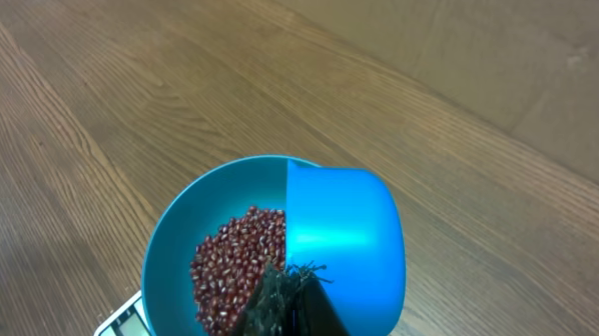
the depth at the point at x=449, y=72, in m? 0.416 metres
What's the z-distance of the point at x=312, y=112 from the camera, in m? 0.436 metres
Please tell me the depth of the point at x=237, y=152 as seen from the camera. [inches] 15.8 inches
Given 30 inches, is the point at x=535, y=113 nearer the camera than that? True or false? true
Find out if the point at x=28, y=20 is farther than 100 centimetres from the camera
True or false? false
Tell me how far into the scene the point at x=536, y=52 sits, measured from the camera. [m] 0.332 metres
